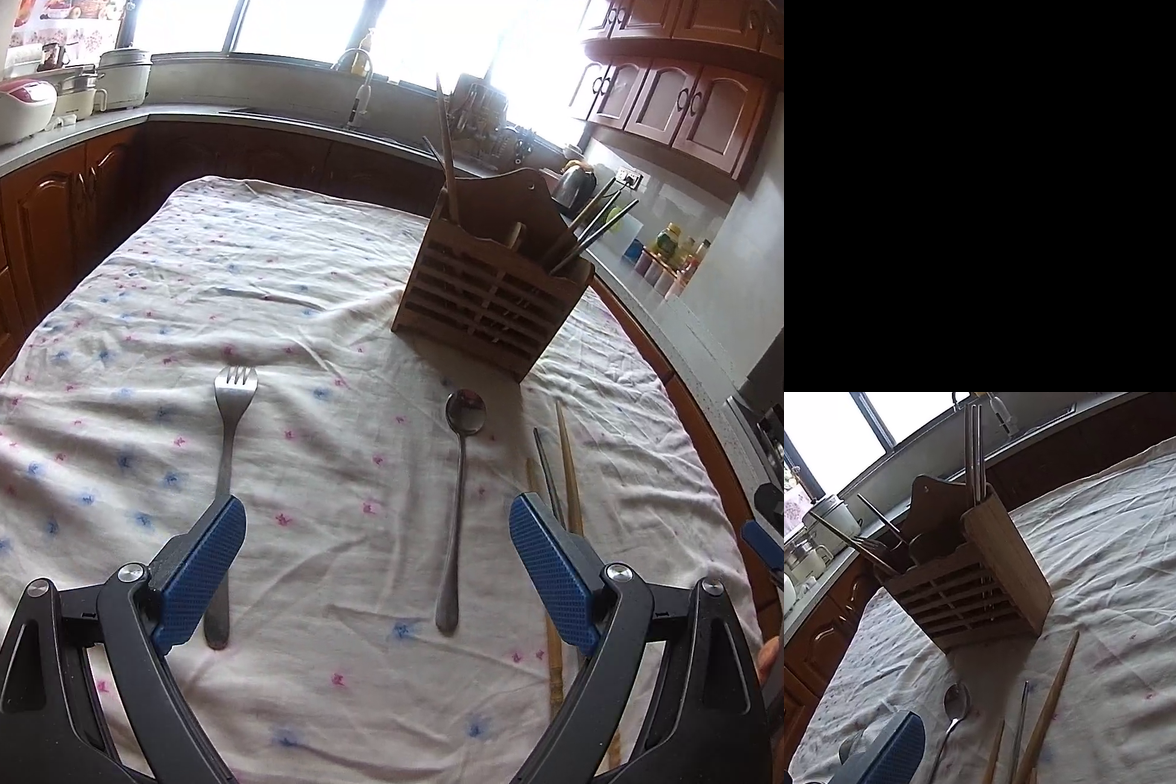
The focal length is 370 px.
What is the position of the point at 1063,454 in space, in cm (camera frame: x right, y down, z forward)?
(28.5, -49.4, 126.2)

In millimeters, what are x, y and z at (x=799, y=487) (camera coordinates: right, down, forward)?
(-1321, -700, 2333)

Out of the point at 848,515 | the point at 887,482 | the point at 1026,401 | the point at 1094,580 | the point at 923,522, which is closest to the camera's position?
the point at 1094,580

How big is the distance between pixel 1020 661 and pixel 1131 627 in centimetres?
11.2

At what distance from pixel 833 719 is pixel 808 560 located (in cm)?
137.5

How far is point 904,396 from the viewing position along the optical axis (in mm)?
2007

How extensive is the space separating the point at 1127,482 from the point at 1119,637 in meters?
0.339

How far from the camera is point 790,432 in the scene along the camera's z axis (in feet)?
7.395

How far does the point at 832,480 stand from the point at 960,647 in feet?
7.837

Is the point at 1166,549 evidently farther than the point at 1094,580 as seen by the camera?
No

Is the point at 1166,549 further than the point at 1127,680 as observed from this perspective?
Yes

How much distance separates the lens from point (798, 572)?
1655 millimetres

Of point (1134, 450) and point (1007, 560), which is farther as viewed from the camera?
point (1134, 450)

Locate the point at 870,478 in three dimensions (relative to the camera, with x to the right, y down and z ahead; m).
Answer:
(-0.705, -0.668, 2.154)

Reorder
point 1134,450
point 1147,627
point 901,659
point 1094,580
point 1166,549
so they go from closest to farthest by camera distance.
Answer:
point 1147,627, point 1166,549, point 1094,580, point 901,659, point 1134,450

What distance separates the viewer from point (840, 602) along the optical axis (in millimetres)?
1456

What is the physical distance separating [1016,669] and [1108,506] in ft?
0.963

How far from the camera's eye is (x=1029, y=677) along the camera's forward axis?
1.047ft

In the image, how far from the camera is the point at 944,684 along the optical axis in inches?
15.52

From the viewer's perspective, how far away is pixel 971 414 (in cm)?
32.4

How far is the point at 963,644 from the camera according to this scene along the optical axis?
0.425m

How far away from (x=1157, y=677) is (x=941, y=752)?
0.199 meters

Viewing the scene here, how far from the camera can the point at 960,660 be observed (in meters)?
0.412
